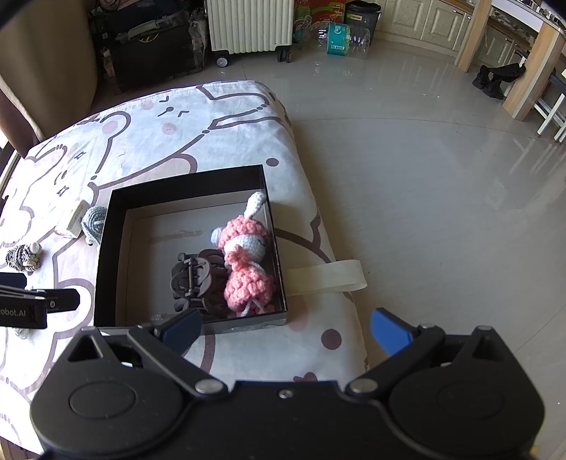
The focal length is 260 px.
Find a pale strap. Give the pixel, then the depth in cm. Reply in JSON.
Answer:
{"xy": [325, 278], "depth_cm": 30.0}

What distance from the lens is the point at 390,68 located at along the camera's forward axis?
3.279 feet

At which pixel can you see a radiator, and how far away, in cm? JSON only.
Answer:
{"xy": [249, 25], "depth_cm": 76.3}

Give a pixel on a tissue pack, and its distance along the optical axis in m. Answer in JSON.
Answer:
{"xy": [76, 218], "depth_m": 0.282}

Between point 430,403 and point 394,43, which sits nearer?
point 430,403

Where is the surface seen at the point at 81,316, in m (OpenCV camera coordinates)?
(-0.275, 0.094, 0.260)

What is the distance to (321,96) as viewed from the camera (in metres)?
0.790

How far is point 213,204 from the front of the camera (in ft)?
1.110

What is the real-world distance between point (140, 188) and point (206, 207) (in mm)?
94

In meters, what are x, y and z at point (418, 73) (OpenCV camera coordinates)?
(0.671, -0.889, 1.021)

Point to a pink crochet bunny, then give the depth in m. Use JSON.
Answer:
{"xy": [247, 262], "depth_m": 0.259}

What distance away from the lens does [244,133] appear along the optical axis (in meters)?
0.422

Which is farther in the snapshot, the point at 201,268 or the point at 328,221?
the point at 328,221

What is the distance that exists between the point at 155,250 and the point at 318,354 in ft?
0.771

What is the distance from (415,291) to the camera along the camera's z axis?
18.81 inches

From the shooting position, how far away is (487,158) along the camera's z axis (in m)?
0.721

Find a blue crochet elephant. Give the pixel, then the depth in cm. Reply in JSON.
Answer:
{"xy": [94, 219], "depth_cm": 27.5}

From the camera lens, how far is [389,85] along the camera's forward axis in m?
0.890

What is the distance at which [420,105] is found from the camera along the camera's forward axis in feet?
2.733

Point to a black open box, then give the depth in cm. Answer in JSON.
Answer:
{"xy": [105, 255], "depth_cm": 24.3}

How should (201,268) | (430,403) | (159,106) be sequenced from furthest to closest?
(159,106) > (201,268) > (430,403)

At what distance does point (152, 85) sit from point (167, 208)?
881 mm

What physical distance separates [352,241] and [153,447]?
1.694ft
